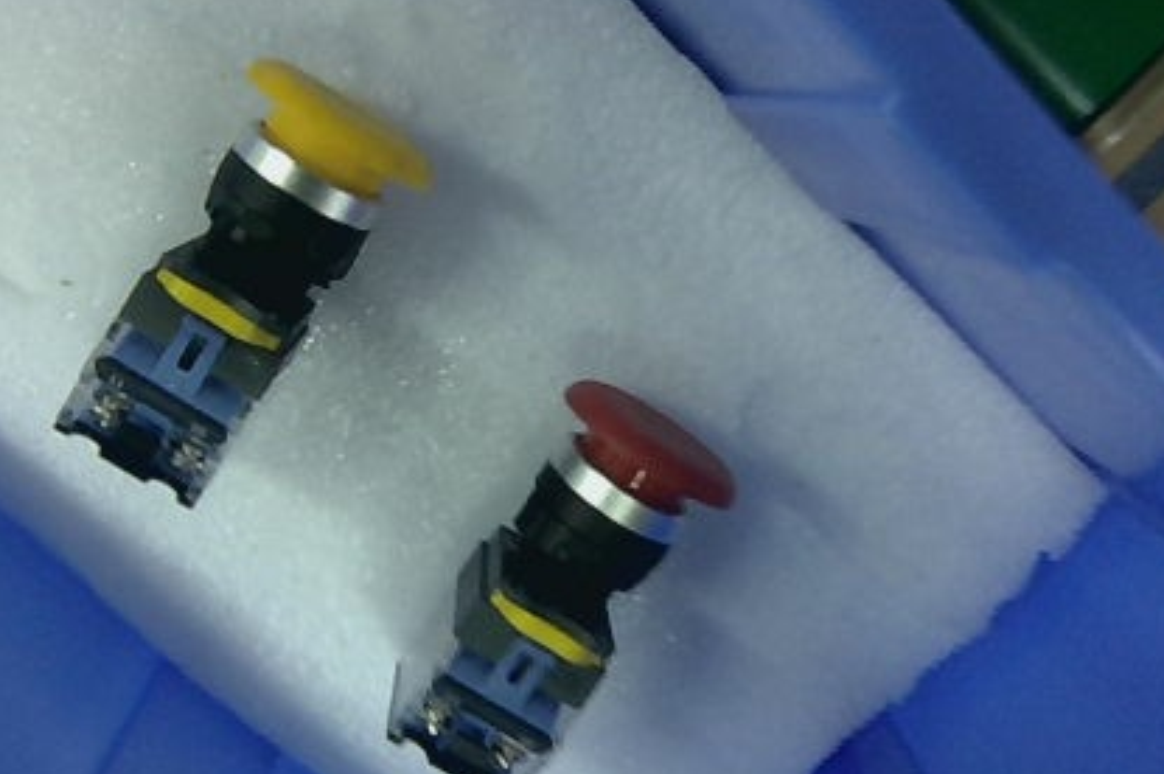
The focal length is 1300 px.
If the yellow-capped button located at (337, 136) tows the red-capped button located at (635, 444) behind it, which way is the pair heading in the image, right or left?
left
Sweeping your gaze up the frame from its lower edge, which would you notice first, the yellow-capped button located at (337, 136) or the red-capped button located at (635, 444)?
the red-capped button
Reading across the image the way English is read, which one comes earlier, the yellow-capped button located at (337, 136) or the red-capped button located at (635, 444)?
the yellow-capped button
If the gripper ignored the item closer to the image's top edge, which of the red-capped button located at (635, 444) or the yellow-capped button located at (337, 136) would it pick?
the red-capped button
